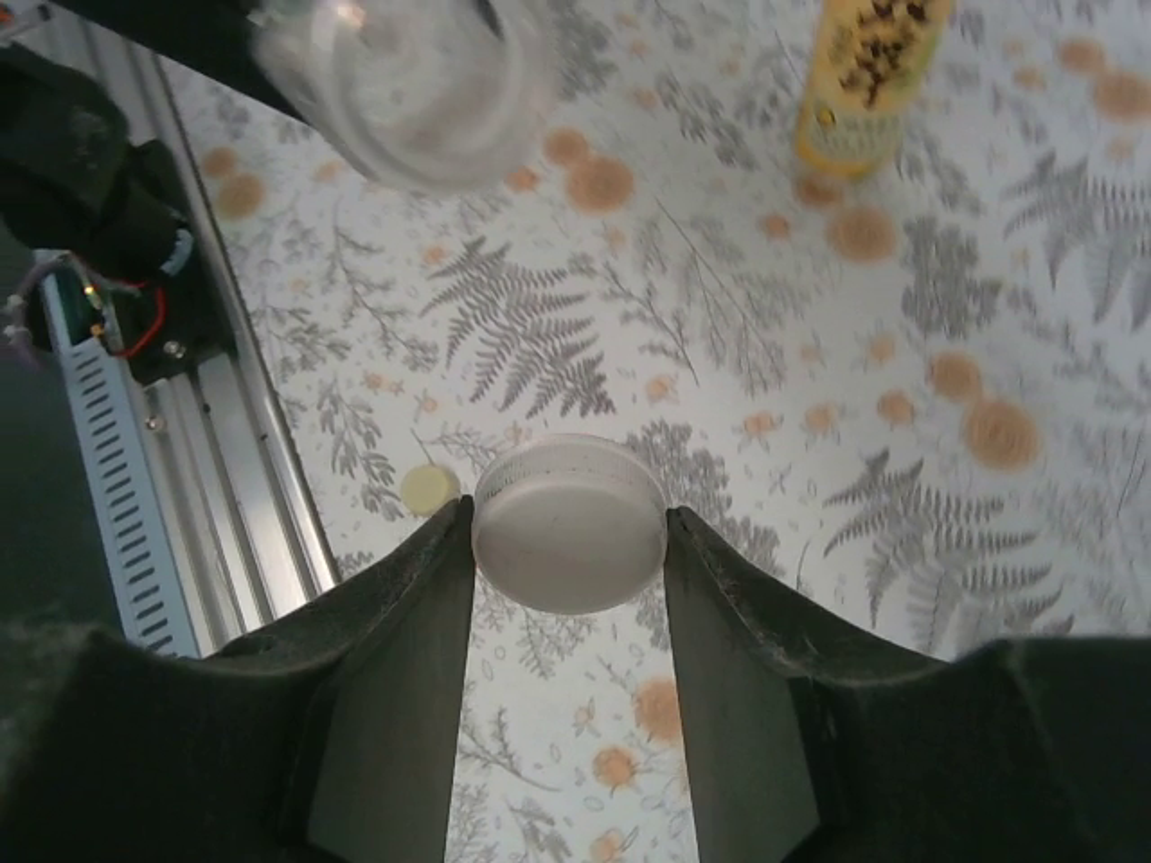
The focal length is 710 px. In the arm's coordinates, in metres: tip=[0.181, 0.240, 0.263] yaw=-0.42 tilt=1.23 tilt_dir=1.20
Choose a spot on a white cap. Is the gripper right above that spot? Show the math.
White cap: at (569, 522)
Spot straight below the gripper: (570, 519)
Offset right in the image ≈ 0.002 m
Offset up in the image ≈ -0.004 m
Image right, in the arm's axes = (cos(yaw), sin(yaw)) = (cos(-0.42), sin(-0.42)) = (0.913, -0.408)
Image up, in the arm's axes = (-sin(yaw), cos(yaw)) = (0.408, 0.913)
Move = offset right · image right + offset up · image up = 0.002 · (0.913, -0.408) + (-0.004) · (0.408, 0.913) = (0.000, -0.004) m
Goal = tip + move = (0.181, 0.240) + (0.000, -0.004) = (0.181, 0.236) m
Distance to move = √(0.000² + (-0.004)²) = 0.004 m
Lined up (within 0.02 m)? 0.004 < 0.02, so yes
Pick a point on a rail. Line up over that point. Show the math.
Rail: at (128, 452)
Spot straight below the gripper: (570, 519)
Offset right in the image ≈ -0.330 m
Offset up in the image ≈ 0.110 m
Image right, in the arm's axes = (cos(yaw), sin(yaw)) = (cos(-0.42), sin(-0.42)) = (0.913, -0.408)
Image up, in the arm's axes = (-sin(yaw), cos(yaw)) = (0.408, 0.913)
Move = offset right · image right + offset up · image up = -0.330 · (0.913, -0.408) + 0.110 · (0.408, 0.913) = (-0.256, 0.235) m
Goal = tip + move = (0.181, 0.240) + (-0.256, 0.235) = (-0.075, 0.475) m
Distance to move = √((-0.256)² + 0.235²) = 0.348 m
Lined up before moving (within 0.02 m)? 0.348 ≥ 0.02, so no
